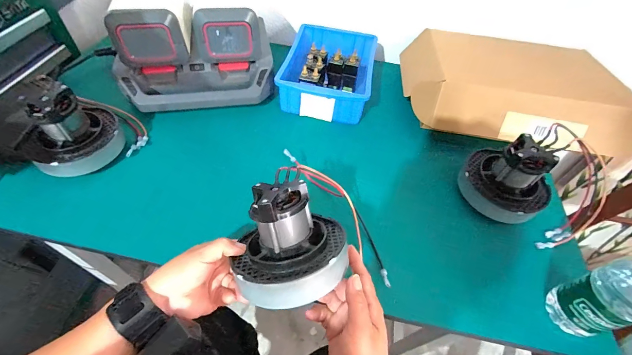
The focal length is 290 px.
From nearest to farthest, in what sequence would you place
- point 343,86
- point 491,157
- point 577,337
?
point 577,337 < point 491,157 < point 343,86

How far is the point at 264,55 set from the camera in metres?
0.580

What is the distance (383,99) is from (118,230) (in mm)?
600

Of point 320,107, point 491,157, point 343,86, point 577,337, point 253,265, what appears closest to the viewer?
point 253,265

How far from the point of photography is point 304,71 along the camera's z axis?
545 millimetres

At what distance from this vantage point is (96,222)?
1.801ft

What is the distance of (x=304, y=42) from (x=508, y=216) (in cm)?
54.0

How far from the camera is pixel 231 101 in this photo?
0.560m

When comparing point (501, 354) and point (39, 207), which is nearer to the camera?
point (39, 207)

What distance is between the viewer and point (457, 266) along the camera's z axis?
0.446 meters

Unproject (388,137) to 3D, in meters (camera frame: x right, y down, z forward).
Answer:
(0.146, -0.080, 0.589)

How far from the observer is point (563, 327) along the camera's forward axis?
0.374 m

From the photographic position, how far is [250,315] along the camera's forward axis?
1037 millimetres

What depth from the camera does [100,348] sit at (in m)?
0.260

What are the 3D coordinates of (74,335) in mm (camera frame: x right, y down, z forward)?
(-222, 145, 270)

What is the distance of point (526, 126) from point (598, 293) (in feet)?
0.948

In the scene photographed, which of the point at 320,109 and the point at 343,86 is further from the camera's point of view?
the point at 343,86

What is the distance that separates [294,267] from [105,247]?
18.66 inches

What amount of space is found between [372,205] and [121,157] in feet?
1.382

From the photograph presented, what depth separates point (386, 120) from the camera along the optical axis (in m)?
0.607

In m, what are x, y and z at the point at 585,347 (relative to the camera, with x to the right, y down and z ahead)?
(0.333, 0.210, 0.363)

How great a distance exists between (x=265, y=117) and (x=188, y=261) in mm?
336
